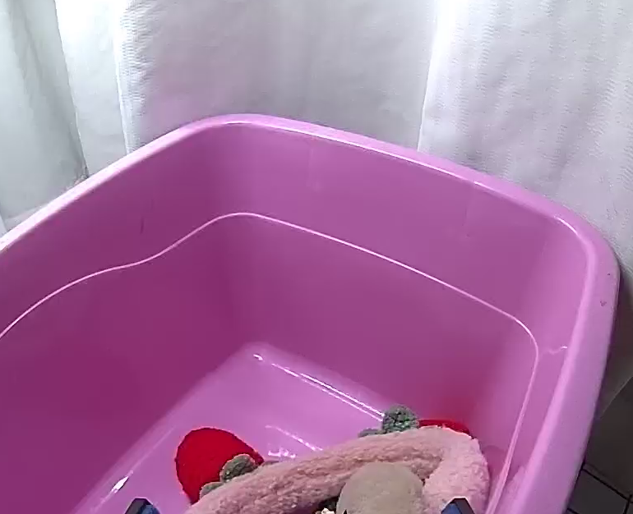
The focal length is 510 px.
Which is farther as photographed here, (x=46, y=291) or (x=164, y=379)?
(x=164, y=379)

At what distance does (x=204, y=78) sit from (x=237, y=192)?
0.254 feet

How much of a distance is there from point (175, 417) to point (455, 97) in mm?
279

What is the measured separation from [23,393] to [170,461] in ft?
0.403

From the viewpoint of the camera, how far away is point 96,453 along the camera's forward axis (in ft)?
0.939

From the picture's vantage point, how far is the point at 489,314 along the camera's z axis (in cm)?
26.2

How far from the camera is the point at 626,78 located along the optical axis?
0.162 metres

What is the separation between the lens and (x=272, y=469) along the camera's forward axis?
0.830ft

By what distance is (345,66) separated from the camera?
308mm

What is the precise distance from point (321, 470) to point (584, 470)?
0.673ft

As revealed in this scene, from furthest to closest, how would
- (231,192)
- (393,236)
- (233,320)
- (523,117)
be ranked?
(233,320)
(231,192)
(393,236)
(523,117)

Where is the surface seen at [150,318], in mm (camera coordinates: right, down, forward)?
(-104, 36, 304)

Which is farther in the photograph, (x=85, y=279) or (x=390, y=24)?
(x=390, y=24)

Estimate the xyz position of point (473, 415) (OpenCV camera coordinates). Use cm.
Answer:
(9.9, 9.4, 29.1)

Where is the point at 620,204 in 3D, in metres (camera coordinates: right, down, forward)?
(0.129, -0.030, 0.190)

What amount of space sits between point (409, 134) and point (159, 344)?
0.694 feet

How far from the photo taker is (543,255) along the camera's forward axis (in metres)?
0.227

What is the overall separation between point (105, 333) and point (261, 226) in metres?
0.120

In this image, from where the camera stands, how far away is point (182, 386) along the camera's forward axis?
1.135ft

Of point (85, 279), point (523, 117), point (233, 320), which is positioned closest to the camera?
point (523, 117)

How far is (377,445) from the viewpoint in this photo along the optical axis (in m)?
0.257

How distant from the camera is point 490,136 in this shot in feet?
0.796

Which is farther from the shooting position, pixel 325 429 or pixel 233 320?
pixel 233 320
